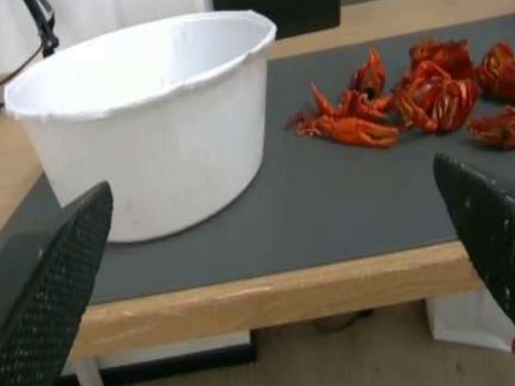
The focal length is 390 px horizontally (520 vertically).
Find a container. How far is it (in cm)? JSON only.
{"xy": [149, 108], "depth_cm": 26.9}
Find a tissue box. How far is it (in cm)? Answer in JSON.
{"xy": [303, 5], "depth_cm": 71.6}
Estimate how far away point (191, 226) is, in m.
0.308
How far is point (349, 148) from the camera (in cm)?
36.4
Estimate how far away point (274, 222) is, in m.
0.295
